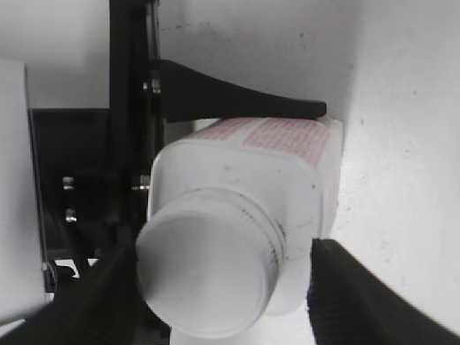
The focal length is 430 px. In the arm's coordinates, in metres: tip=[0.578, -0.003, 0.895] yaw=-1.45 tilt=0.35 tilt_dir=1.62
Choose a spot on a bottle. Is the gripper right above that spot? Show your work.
Bottle: pixel (244, 191)
Spot straight below the gripper: (223, 272)
Error right in the picture ≈ 0.004 m
Error up in the picture ≈ 0.022 m
Picture right, in the arm's axes = (cos(yaw), sin(yaw)) = (cos(-1.45), sin(-1.45)) = (0.121, -0.993)
Picture up, in the arm's axes = (-sin(yaw), cos(yaw)) = (0.993, 0.121)
Move = error right · picture right + error up · picture up = 0.004 · (0.121, -0.993) + 0.022 · (0.993, 0.121) = (0.022, -0.001) m
Goal = tip + move = (0.578, -0.003) + (0.022, -0.001) = (0.600, -0.004) m
Distance to move = √(0.022² + (-0.001)²) = 0.022 m
Lined up (within 0.02 m)? 0.022 ≥ 0.02, so no
